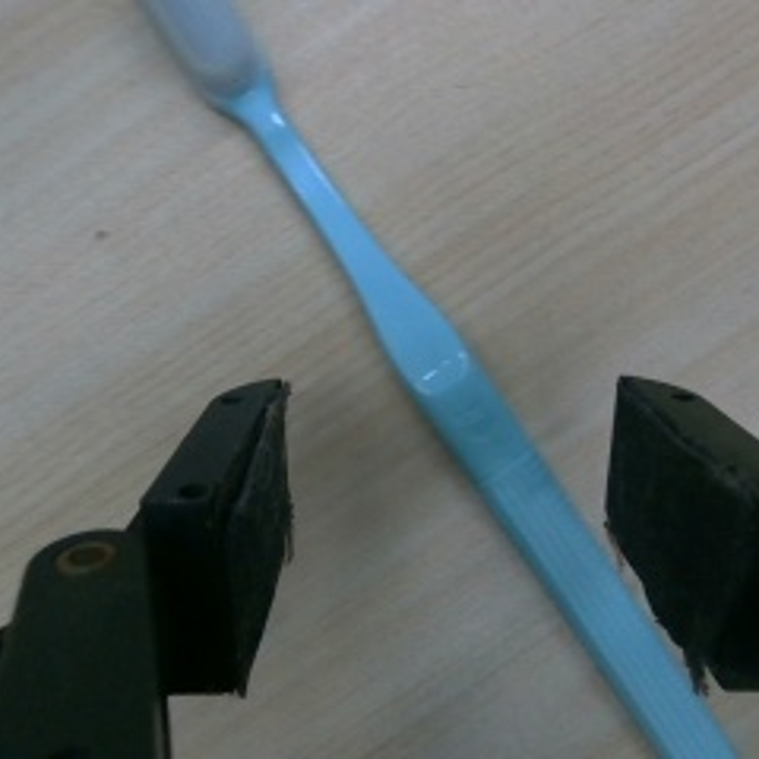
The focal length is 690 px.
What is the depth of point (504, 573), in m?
0.131
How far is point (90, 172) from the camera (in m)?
0.114
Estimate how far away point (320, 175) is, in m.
0.115
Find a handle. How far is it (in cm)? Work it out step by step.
Location: (438, 355)
Opposite edges: (415, 395), (470, 358)
Apparent span = sqrt((470 - 415)^2 + (395 - 358)^2) = 66 px
Real span ≈ 1.2 cm
Depth = focal length * real span / apparent span = 690 * 1.2 / 66 = 12.5 cm
